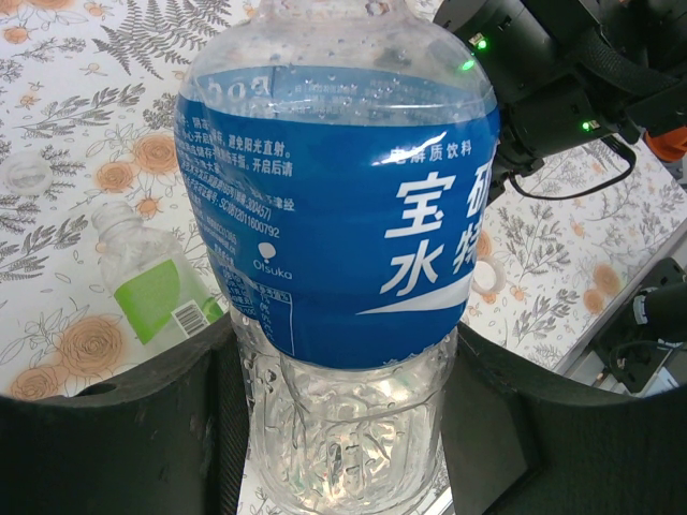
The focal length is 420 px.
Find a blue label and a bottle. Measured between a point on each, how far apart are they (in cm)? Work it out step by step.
Blue label: pixel (339, 230), depth ~ 6.4 cm
Bottle: pixel (337, 120), depth ~ 5.9 cm
Gap in the image plane ~ 1.5 cm
Depth gap = 6.4 - 5.9 = 0.5 cm
Straight-line distance = sqrt(gap in the image plane**2 + depth gap**2) = sqrt(1.5**2 + 0.5**2) = 1.6 cm
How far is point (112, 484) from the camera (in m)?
0.060
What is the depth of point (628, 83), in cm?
21.2
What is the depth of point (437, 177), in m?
0.063
